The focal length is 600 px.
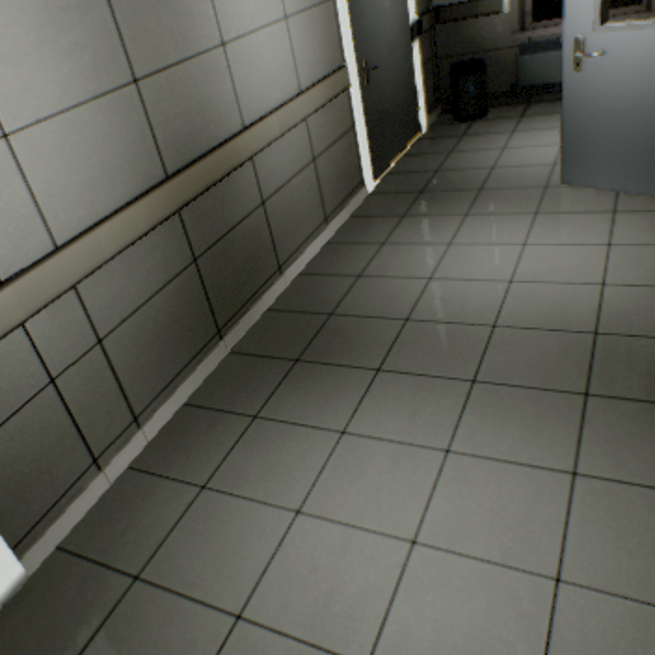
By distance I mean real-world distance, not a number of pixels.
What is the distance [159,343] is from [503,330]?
187cm

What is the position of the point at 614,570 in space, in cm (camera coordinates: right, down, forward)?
(96, 82, 209)

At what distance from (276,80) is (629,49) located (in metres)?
2.26

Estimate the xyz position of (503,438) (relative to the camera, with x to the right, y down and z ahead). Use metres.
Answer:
(0.76, 0.48, 2.68)

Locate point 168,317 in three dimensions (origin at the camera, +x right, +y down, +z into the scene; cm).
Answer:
(-87, -6, 316)

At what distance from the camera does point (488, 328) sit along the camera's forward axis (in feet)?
11.1

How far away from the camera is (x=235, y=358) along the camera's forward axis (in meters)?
3.60

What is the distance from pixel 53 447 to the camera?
2.53m

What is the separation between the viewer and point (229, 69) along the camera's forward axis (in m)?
3.49

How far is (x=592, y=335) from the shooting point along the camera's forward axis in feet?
10.4

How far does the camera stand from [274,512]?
8.29 feet

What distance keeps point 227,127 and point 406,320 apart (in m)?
1.57

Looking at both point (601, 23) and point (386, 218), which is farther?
point (386, 218)

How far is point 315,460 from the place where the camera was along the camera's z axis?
108 inches

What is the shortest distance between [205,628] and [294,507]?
1.98ft

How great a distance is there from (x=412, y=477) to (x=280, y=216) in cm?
222

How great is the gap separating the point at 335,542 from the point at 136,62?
238 centimetres

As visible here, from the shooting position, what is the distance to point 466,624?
2.00 m

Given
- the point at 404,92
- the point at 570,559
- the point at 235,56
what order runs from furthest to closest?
the point at 404,92
the point at 235,56
the point at 570,559

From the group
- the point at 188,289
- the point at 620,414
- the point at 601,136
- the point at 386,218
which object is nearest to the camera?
the point at 620,414

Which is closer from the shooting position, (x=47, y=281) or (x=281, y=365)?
(x=47, y=281)

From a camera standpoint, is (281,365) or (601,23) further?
(601,23)

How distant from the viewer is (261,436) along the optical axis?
295cm
